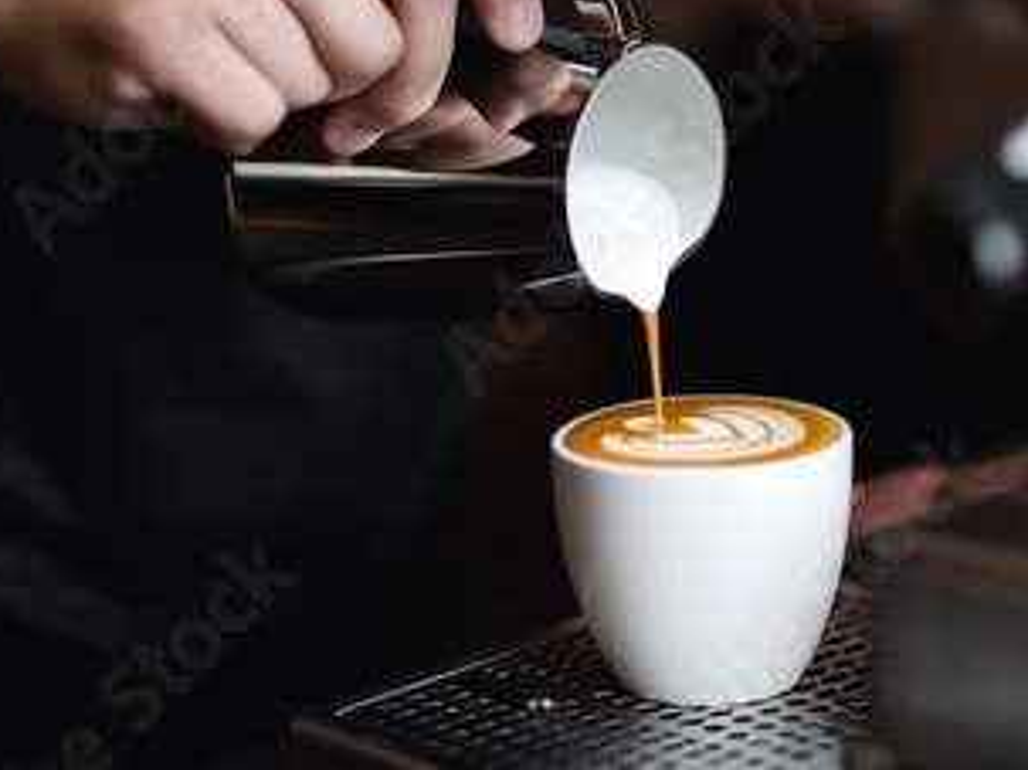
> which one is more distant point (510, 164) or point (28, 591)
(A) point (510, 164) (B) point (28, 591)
B
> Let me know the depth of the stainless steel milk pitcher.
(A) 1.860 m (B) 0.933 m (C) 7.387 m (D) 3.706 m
B
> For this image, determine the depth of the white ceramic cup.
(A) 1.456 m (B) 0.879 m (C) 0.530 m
B
